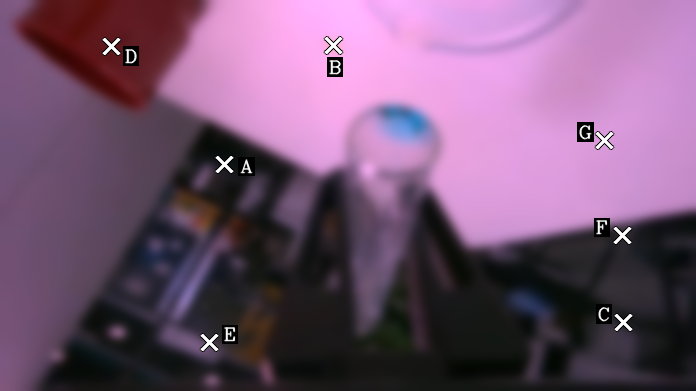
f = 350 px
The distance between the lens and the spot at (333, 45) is 0.24 meters.
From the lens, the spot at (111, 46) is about 0.21 meters away.
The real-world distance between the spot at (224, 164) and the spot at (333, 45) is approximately 1.52 meters.
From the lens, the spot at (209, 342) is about 3.26 meters away.
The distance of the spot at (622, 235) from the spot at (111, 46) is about 2.09 meters.
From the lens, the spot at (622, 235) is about 1.67 meters away.
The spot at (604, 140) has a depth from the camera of 0.21 meters.
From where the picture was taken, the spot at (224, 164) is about 1.65 meters away.
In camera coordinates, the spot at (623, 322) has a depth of 2.58 meters.
